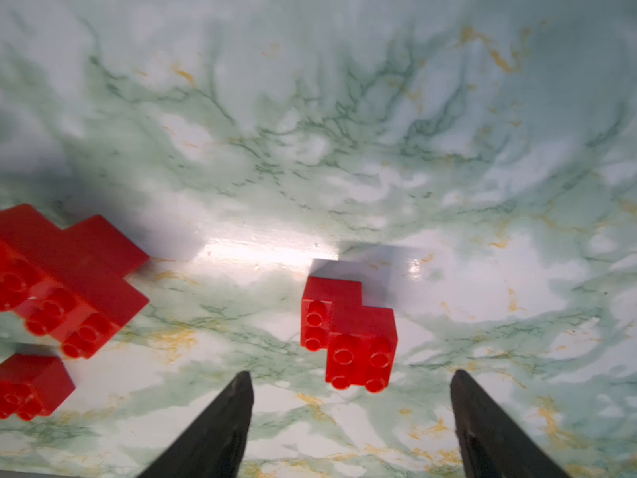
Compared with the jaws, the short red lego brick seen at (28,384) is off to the left.
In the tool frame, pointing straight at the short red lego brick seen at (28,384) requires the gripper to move down.
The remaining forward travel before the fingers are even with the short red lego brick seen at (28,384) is 0.046 meters.
